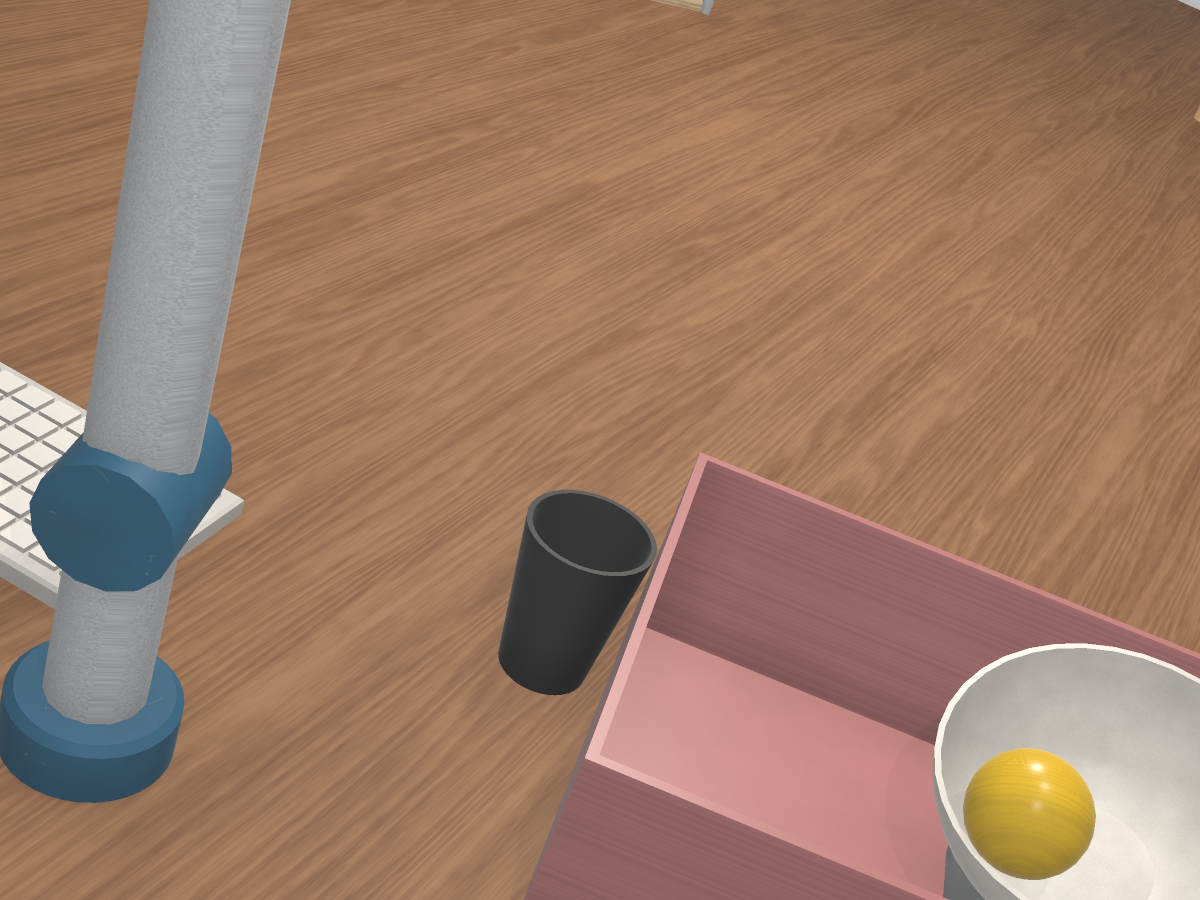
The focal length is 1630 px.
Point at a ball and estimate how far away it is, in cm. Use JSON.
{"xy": [1029, 814], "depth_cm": 69.4}
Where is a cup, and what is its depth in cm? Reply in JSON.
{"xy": [567, 594], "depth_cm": 81.2}
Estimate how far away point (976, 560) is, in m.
1.105
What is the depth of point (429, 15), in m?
1.654
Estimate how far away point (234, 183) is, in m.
0.571
